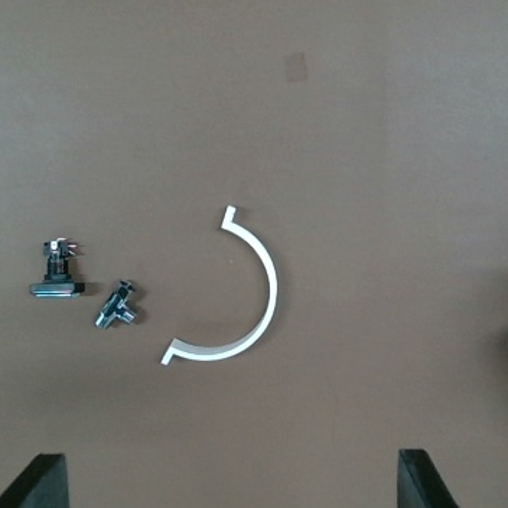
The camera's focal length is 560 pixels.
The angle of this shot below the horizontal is 82°.
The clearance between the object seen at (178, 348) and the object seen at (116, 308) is 49 mm.
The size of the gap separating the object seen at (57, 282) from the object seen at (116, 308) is 28 mm.
